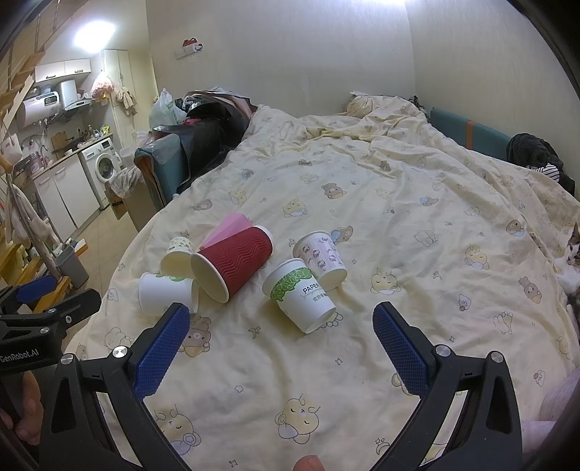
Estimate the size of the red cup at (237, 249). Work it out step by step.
Actual span ≈ 14.0 cm
Edges: (200, 287), (261, 226)
Apparent span = sqrt((261 - 200)^2 + (287 - 226)^2) = 86 px
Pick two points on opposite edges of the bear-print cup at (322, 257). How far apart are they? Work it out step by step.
Actual span ≈ 9.0 cm
Edges: (303, 236), (343, 280)
Apparent span = sqrt((343 - 303)^2 + (280 - 236)^2) = 59 px
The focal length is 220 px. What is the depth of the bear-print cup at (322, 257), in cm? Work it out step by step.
Depth = focal length * actual span / apparent span = 220 * 9.0 / 59 = 33.6 cm
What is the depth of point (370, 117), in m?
1.05
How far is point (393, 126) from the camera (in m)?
0.98
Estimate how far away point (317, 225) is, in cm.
44.5
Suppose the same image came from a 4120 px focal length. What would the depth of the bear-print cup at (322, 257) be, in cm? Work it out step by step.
Depth = focal length * actual span / apparent span = 4120 * 9.0 / 59 = 628.5 cm
